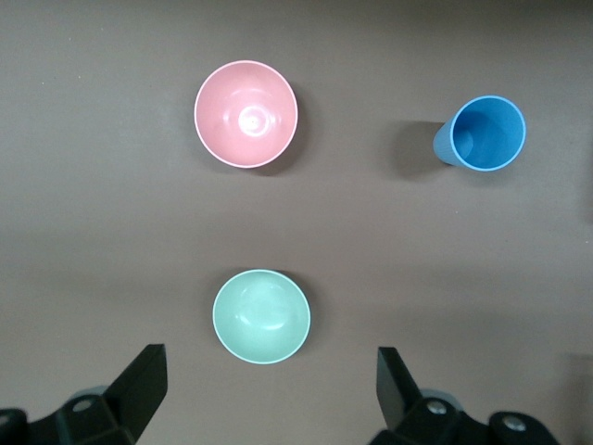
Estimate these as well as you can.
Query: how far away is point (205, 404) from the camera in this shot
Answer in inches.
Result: 22.3
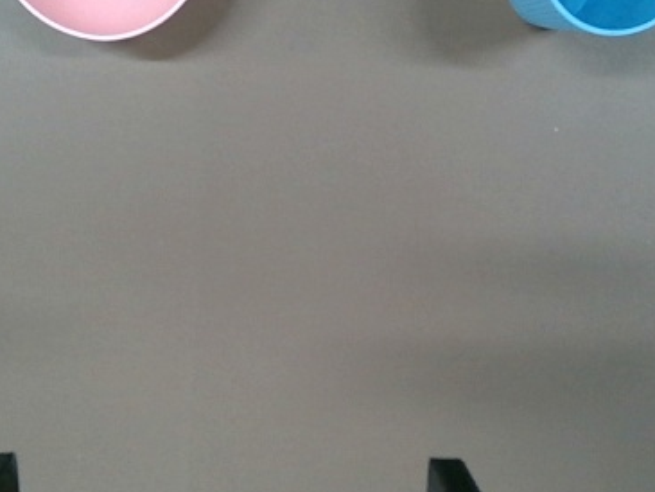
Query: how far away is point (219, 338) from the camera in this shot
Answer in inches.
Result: 19.8
